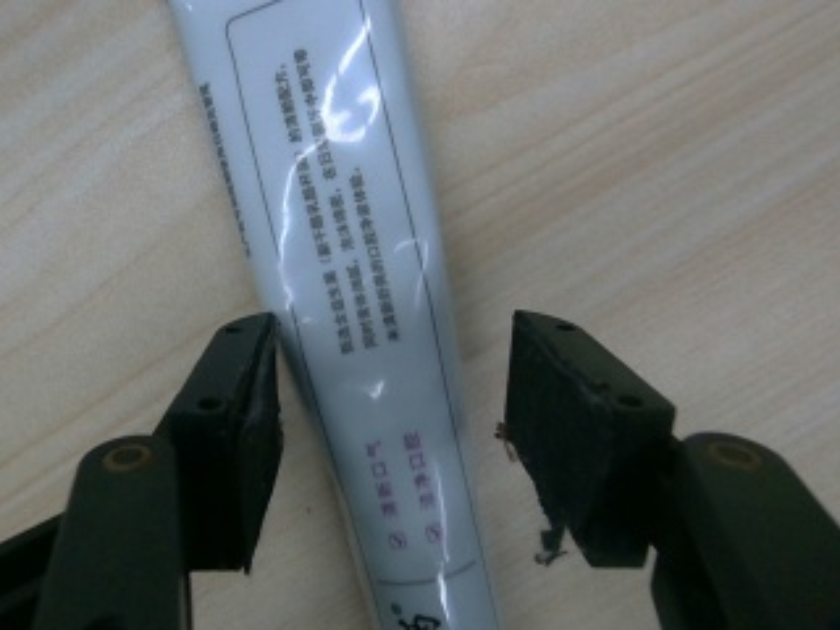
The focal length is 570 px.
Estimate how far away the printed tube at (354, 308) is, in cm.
10.4
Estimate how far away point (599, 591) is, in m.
0.138
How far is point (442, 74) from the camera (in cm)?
11.5
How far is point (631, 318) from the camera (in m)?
0.125
